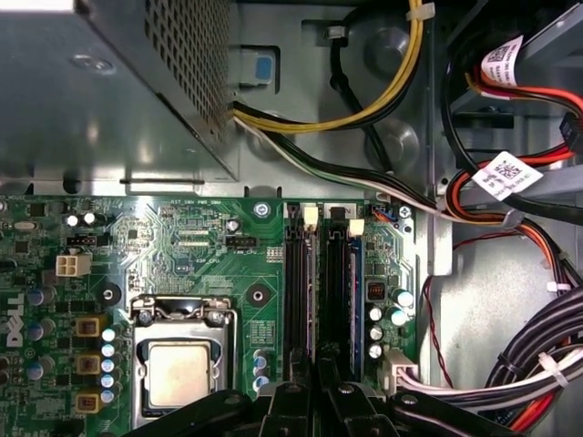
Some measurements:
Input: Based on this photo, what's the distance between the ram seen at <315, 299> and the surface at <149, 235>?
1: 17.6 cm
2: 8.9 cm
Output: 2
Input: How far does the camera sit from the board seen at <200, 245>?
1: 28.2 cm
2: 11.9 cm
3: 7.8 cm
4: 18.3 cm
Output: 4
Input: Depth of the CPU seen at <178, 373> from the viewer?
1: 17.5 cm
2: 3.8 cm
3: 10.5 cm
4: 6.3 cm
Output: 1
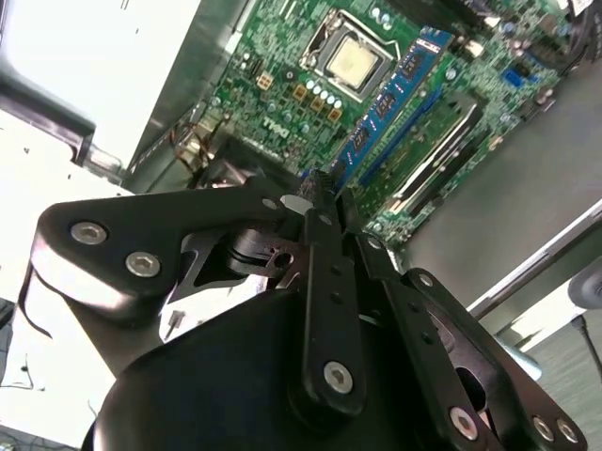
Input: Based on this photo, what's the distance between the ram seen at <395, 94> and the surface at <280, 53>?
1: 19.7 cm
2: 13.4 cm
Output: 1
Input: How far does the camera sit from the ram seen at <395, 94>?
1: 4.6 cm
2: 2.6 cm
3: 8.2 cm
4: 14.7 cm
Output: 4
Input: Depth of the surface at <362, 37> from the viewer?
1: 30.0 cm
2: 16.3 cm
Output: 1
